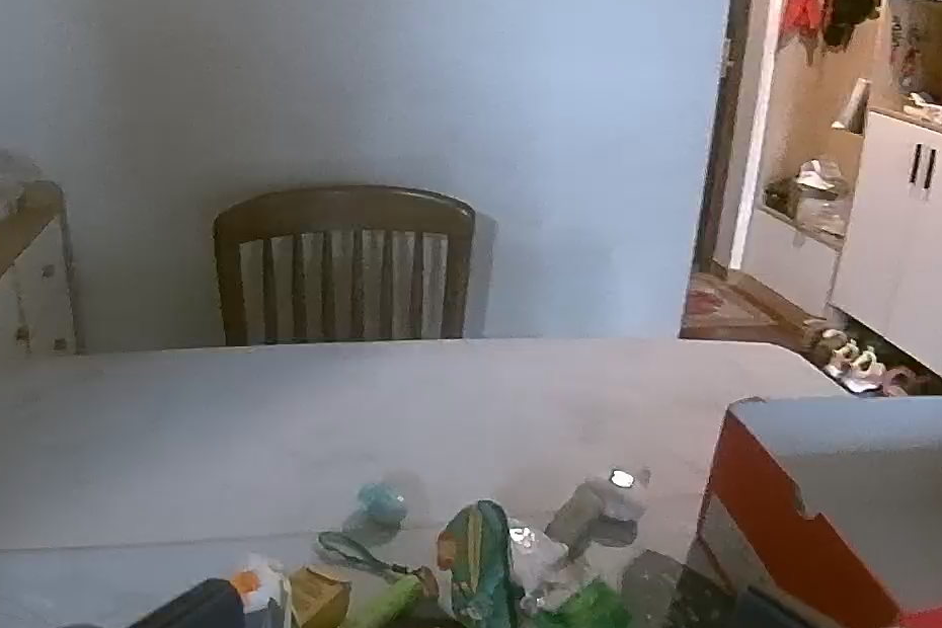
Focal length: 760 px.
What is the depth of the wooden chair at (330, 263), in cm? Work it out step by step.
Physical span ≈ 44.3 cm
Endpoints: (215, 268), (472, 259)
Apparent span = √((472 - 215)² + (268 - 259)²) = 257 px
Depth = focal length × physical span / apparent span = 760 × 44.3 / 257 = 131.0 cm
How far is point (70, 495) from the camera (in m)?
0.51
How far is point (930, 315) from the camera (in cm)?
226.7
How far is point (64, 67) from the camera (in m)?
1.05
